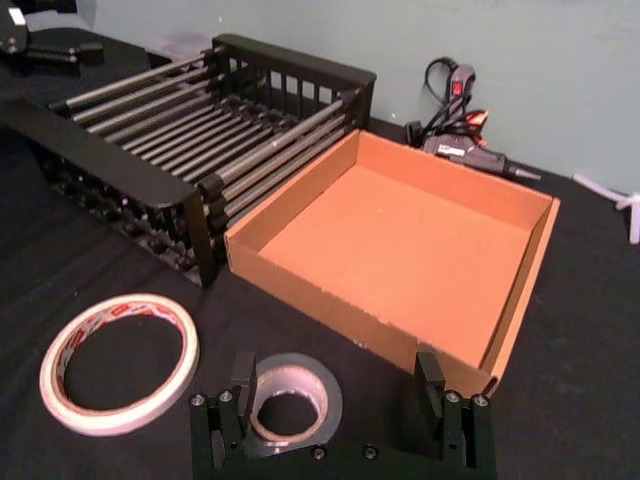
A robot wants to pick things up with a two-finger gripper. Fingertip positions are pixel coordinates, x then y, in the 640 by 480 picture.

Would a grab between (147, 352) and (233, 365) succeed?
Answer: Yes

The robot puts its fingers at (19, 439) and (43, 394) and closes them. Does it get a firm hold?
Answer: No

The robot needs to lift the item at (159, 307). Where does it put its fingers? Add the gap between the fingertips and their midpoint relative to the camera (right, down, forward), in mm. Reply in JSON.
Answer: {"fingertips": [[28, 418], [88, 382]], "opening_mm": 33, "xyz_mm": [-155, 91, 231]}

